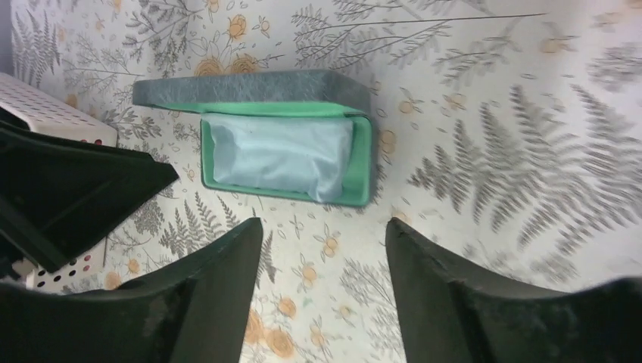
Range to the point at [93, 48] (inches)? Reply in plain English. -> The point at [93, 48] is at a depth of 15 inches.
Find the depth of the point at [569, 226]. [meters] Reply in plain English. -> The camera sees the point at [569, 226] at a depth of 0.19 meters.
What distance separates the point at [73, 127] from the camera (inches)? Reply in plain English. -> The point at [73, 127] sits 13 inches from the camera.
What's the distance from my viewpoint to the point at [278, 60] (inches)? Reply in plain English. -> The distance from the camera to the point at [278, 60] is 11 inches.
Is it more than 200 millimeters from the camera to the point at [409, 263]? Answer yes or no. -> No
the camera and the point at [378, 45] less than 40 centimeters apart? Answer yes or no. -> Yes
